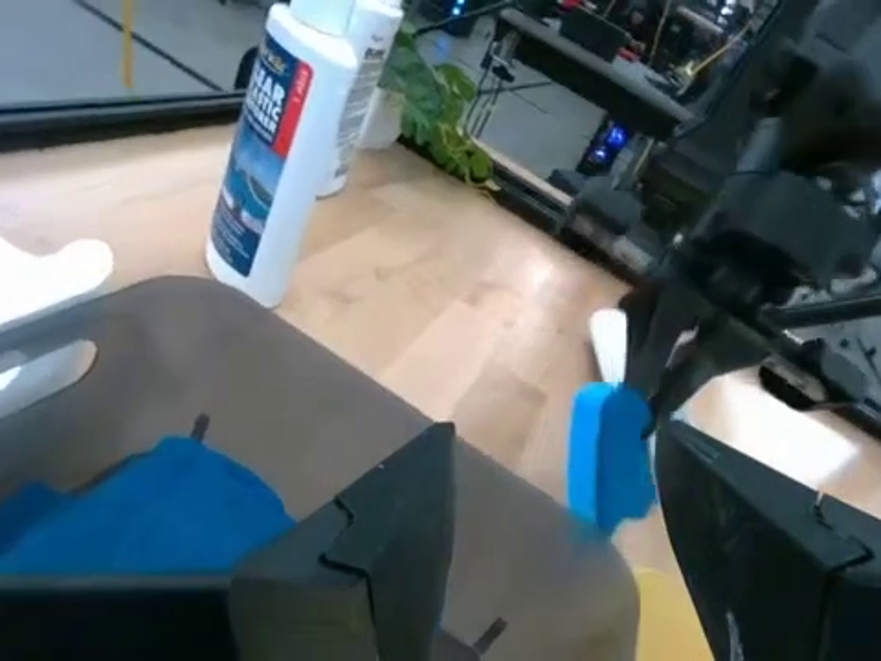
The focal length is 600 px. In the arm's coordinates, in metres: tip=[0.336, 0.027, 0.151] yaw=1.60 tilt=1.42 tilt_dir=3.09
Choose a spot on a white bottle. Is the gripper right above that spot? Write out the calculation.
White bottle: pixel (307, 63)
Where the gripper would land: below the image
Error right in the image ≈ -0.108 m
Error up in the image ≈ 0.212 m
Image right, in the arm's axes = (cos(yaw), sin(yaw)) = (cos(1.60), sin(1.60)) = (-0.029, 1.000)
Image up, in the arm's axes = (-sin(yaw), cos(yaw)) = (-1.000, -0.029)
Move = error right * image right + error up * image up = -0.108 * (-0.029, 1.000) + 0.212 * (-1.000, -0.029) = (-0.209, -0.114) m
Target = tip + move = (0.336, 0.027) + (-0.209, -0.114) = (0.127, -0.087) m
Length of the move = sqrt((-0.209)^2 + (-0.114)^2) = 0.238 m
Lined up (within 0.02 m)? 0.238 >= 0.02, so no
